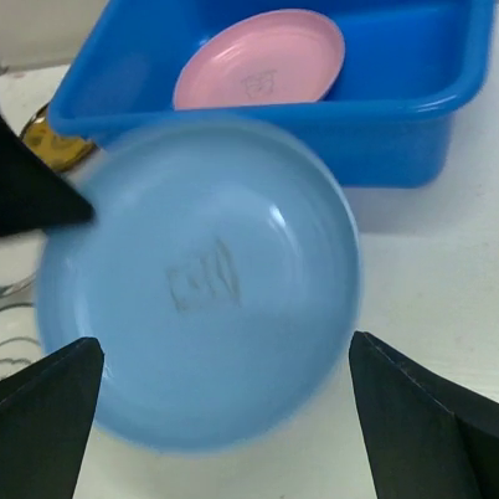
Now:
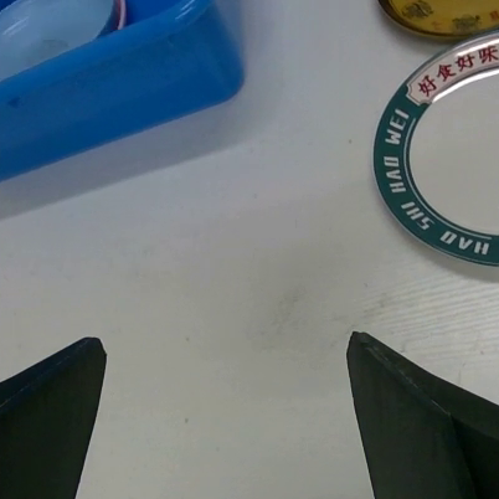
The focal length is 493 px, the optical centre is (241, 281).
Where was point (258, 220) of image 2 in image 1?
[417, 321]
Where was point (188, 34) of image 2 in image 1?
[421, 124]
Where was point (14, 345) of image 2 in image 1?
hidden
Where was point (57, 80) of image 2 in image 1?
[276, 125]
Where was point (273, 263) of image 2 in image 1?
hidden
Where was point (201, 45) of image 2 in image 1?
[426, 136]
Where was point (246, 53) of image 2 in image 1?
[447, 149]
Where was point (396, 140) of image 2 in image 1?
out of view
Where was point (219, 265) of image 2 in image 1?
hidden
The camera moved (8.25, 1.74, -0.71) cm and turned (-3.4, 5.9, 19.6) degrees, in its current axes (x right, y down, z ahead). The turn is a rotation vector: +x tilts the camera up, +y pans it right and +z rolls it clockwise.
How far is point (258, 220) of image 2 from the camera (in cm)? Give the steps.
Match in image 1: (417, 321)
Lens distortion: small
Corrected for the turn = (417, 321) rotated by (3.4, -5.9, -19.6) degrees = (361, 240)
Parallax in x = 361 - 258 = 103 px
Pixels from centre = 361 - 241 = 120 px
Depth = (focal length * move right - pixels from centre * move ahead) / parallax = (493 * 8.25 - 120 * (-0.71)) / 103 = (4067.25 - (-85.2)) / 103 = 4152.45 / 103 = 40.3 cm
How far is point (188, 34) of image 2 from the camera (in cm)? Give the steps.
Match in image 1: (421, 124)
Lens distortion: small
Corrected for the turn = (421, 124) rotated by (3.4, -5.9, -19.6) degrees = (303, 53)
Parallax in x = 303 - 188 = 115 px
Pixels from centre = 303 - 241 = 62 px
Depth = (focal length * move right - pixels from centre * move ahead) / parallax = (493 * 8.25 - 62 * (-0.71)) / 115 = (4067.25 - (-44.02)) / 115 = 4111.27 / 115 = 35.8 cm
